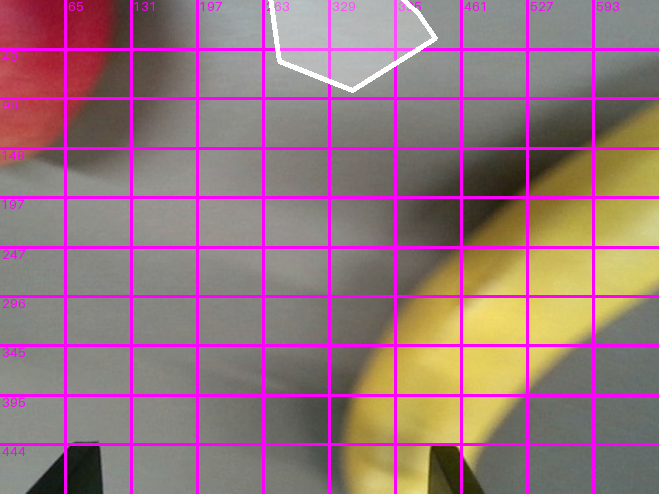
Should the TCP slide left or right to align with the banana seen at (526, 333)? Right.
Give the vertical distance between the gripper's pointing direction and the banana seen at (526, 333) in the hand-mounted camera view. 4.7 cm up.
